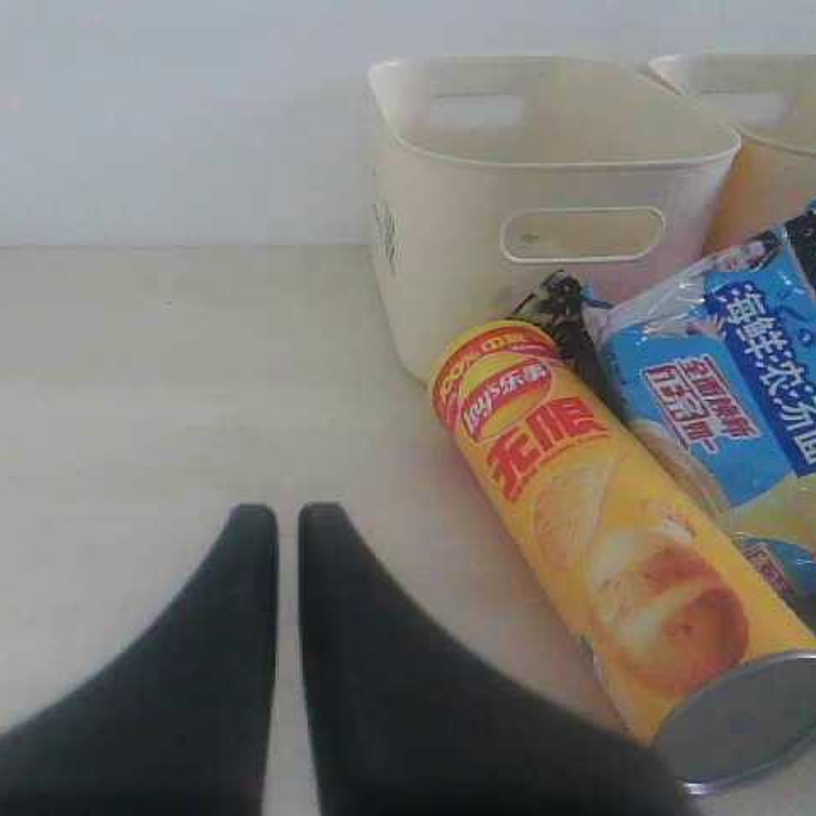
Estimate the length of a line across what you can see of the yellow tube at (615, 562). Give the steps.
Real size ≈ 22.3 cm
Edge pixels: (439, 366), (792, 759)
Size in the image = sqrt((792 - 439)^2 + (759 - 366)^2) = 528 px
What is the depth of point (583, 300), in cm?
44.8
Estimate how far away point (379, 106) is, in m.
0.496
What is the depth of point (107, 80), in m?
0.625
